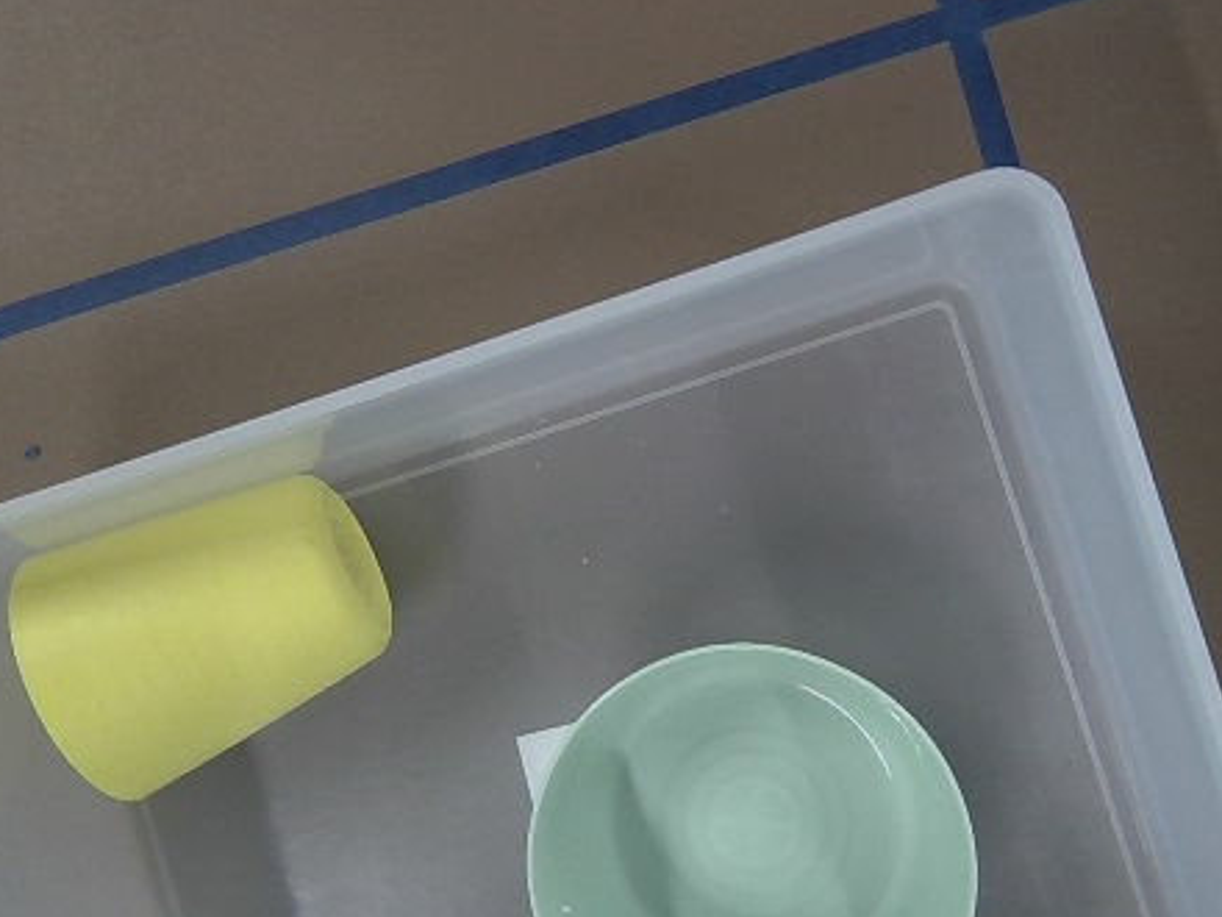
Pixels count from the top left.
How long is it, the yellow cup? Give it in centimeters. Answer: The longest visible dimension of the yellow cup is 9.6 cm.
As seen in the photo, which lies farther from the camera: the frosted white box or the mint-green bowl? Answer: Of the frosted white box and the mint-green bowl, the camera is farther from the mint-green bowl.
Does the yellow cup fit in 5 cm of space side to side? Answer: no
